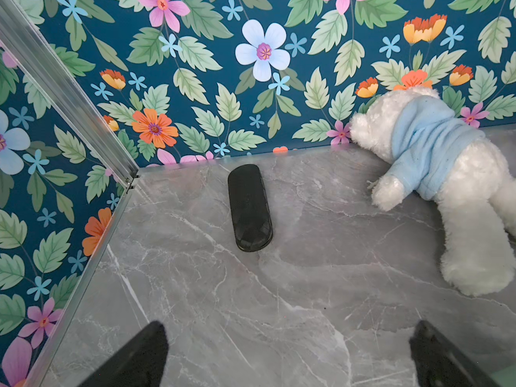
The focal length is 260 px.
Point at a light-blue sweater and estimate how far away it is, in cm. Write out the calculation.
Pixel: (430, 137)
Edges: (397, 178), (453, 111)
Size in pixels = √((453 - 397)² + (178 - 111)²) = 87 px
Physical size ≈ 11.7 cm
Distance from the camera = focal length · physical size / size in pixels = 260 · 11.7 / 87 = 35.0 cm
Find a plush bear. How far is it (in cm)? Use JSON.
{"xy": [443, 159], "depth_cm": 33.5}
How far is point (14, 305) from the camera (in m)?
0.367
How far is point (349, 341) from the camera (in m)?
0.306
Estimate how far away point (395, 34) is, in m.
0.396
